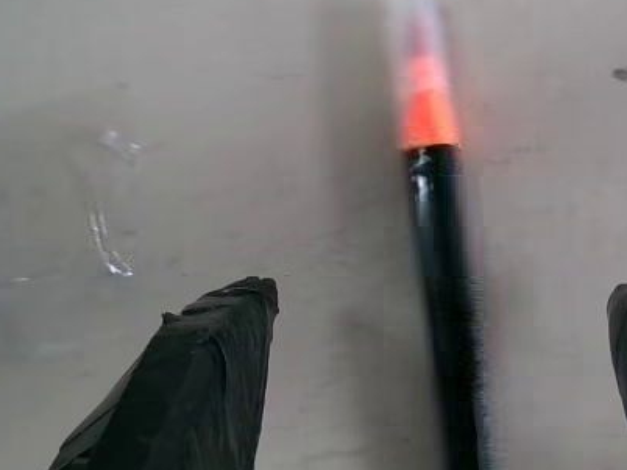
### In this picture, how far from the camera is point (356, 24) (inches)?
4.9 inches

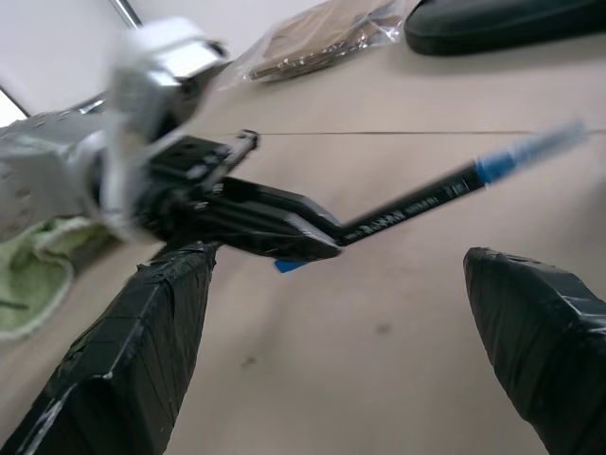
### In this picture, how far from the camera is point (560, 437) (inches)?
2.5 inches

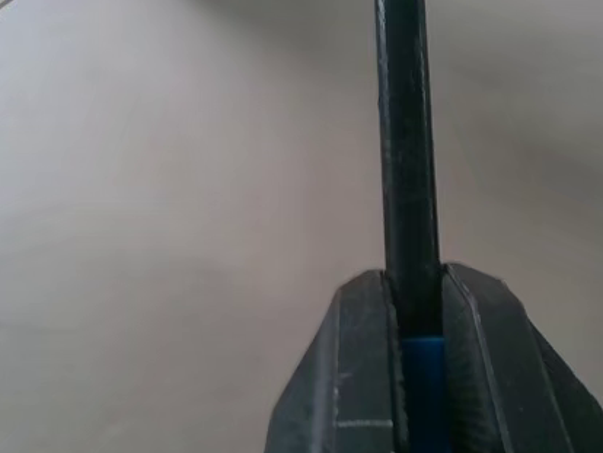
### In this picture, how far from the camera is point (303, 428) (inches)?
2.4 inches

